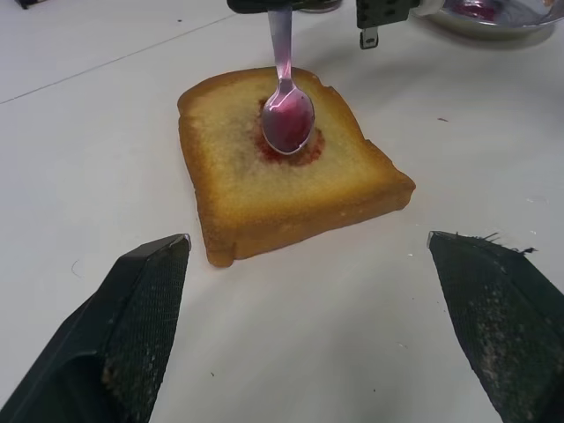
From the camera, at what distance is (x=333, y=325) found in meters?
0.15

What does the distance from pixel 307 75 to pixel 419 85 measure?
9.0 cm

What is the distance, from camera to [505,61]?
0.28 metres

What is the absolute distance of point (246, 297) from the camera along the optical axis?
0.527ft

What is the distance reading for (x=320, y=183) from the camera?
0.18 metres

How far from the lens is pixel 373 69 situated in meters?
0.27

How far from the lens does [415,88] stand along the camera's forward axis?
258 millimetres

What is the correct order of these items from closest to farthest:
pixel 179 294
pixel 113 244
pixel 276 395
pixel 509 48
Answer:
pixel 179 294 < pixel 276 395 < pixel 113 244 < pixel 509 48

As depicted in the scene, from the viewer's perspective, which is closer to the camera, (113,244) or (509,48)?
(113,244)

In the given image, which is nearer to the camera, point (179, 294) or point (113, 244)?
point (179, 294)

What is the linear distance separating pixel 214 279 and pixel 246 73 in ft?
0.48

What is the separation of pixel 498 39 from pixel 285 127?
0.24 meters

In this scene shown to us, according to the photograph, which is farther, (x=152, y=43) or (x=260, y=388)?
(x=152, y=43)

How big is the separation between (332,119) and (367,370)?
14.1cm

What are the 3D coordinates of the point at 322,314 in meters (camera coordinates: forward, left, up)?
(0.154, -0.019, -0.044)

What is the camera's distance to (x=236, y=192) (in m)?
0.17

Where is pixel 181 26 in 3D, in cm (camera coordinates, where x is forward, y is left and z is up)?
(31.9, 9.2, 17.4)

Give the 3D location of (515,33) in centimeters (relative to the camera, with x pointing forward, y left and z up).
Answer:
(28.4, -19.5, 15.1)

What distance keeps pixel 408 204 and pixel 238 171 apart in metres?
0.10

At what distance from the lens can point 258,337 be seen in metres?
0.15

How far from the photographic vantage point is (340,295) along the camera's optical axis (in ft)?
0.52

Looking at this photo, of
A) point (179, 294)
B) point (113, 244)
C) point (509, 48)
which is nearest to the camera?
point (179, 294)

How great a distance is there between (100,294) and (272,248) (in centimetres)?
11.1
